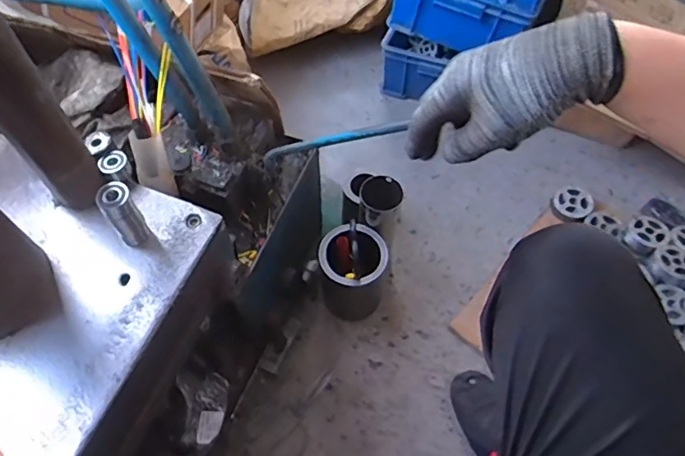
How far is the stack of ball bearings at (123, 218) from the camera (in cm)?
58.2
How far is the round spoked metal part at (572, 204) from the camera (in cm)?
108.6
